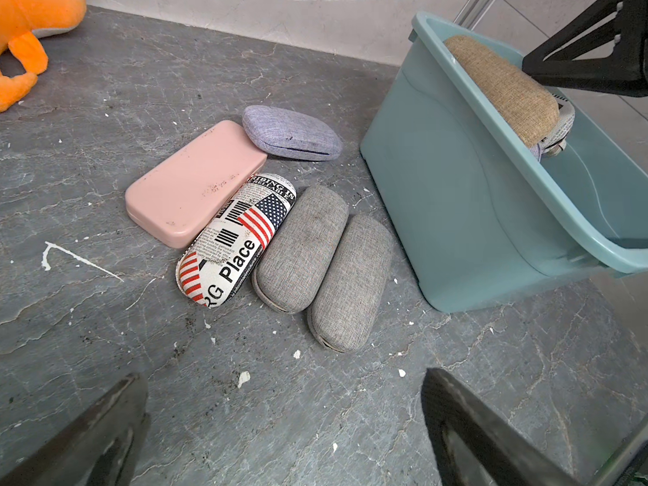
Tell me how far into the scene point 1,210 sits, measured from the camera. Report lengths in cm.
21.0 cm
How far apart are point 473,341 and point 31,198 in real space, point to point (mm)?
479 mm
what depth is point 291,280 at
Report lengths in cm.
26.5 cm
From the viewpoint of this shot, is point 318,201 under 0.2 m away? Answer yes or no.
no
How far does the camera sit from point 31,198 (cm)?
22.5 cm
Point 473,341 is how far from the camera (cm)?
37.6 cm
